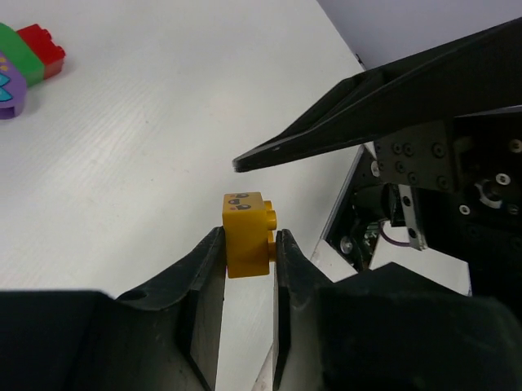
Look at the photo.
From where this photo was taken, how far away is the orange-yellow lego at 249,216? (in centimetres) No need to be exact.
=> Approximately 13 cm.
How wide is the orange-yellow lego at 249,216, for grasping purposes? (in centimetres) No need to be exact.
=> Approximately 2 cm.
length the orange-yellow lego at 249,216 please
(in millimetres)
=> Approximately 41 mm.
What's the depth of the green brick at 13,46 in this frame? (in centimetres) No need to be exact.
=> Approximately 25 cm.
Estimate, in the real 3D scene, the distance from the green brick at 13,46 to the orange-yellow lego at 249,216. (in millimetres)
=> Approximately 256 mm.
